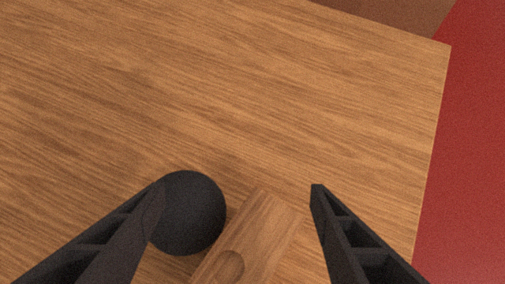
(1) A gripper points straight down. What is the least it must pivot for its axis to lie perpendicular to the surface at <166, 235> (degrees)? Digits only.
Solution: 49
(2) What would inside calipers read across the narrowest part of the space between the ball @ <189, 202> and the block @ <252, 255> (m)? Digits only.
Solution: 0.008
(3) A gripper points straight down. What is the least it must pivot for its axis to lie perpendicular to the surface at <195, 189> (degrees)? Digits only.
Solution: 24
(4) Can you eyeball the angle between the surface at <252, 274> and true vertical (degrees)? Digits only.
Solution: 90
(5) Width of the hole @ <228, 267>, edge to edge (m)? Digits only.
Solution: 0.021
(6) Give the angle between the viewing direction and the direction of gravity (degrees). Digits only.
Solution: 30
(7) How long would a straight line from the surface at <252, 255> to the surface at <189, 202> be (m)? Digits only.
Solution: 0.057
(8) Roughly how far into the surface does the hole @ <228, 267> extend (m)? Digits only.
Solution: 0.003
